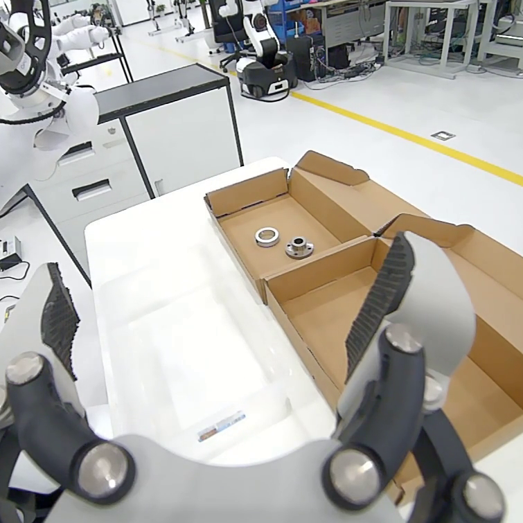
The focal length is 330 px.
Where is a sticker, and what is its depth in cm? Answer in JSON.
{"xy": [238, 417], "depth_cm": 44.5}
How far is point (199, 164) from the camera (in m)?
1.211
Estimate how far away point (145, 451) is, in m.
0.061
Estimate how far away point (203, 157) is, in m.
1.203
